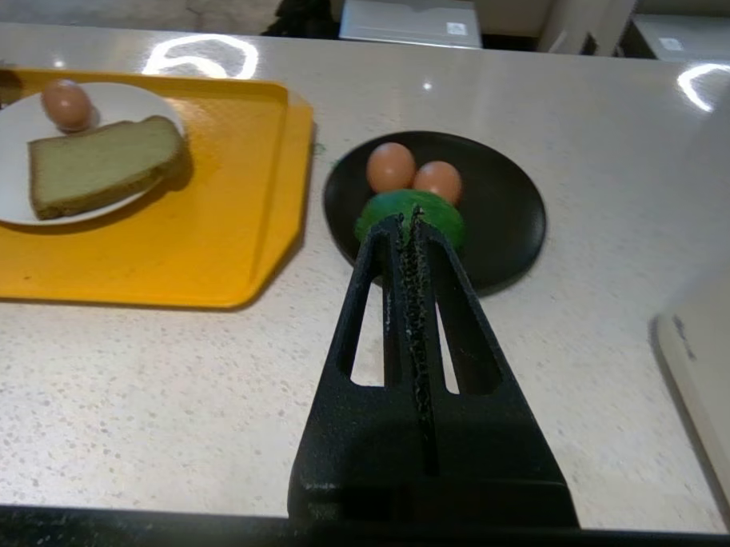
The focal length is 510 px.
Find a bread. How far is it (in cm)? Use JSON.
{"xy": [97, 165], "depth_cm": 46.0}
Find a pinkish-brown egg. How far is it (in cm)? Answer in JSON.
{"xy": [65, 97], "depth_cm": 48.7}
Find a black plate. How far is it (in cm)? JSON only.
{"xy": [499, 204], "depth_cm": 48.2}
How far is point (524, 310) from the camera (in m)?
0.42
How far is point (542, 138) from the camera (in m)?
0.56
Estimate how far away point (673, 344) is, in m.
0.37
